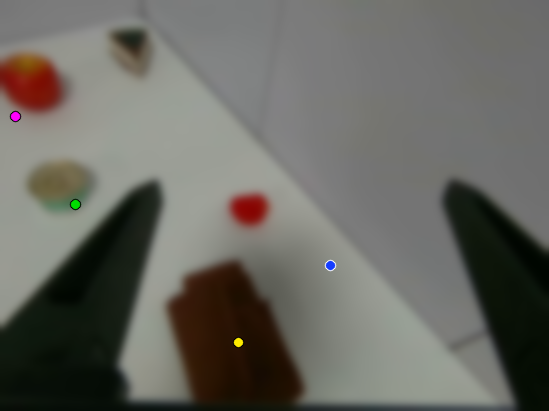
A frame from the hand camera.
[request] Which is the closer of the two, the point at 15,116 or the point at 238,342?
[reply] The point at 238,342 is nearer the lens.
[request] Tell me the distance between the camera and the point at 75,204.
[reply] Close to 0.468 metres.
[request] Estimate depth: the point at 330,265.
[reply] About 0.495 metres from the camera.
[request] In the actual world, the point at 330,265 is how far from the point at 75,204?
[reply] Somewhere around 0.340 metres.
